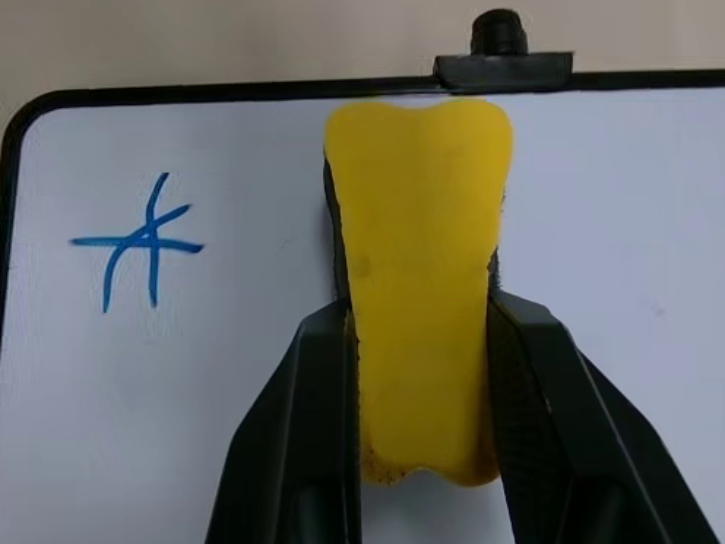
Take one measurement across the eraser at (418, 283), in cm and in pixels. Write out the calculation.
Physical span ≈ 6.0 cm
Opposite edges: (418, 108), (418, 470)
Apparent span = 470 − 108 = 362 px
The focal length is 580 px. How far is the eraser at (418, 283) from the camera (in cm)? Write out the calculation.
Distance = focal length × physical span / apparent span = 580 × 6.0 / 362 = 9.6 cm
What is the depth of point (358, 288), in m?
0.09
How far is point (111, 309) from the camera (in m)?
0.12
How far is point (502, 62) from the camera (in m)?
0.13
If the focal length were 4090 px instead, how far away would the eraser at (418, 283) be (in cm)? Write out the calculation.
Distance = focal length × physical span / apparent span = 4090 × 6.0 / 362 = 67.8 cm
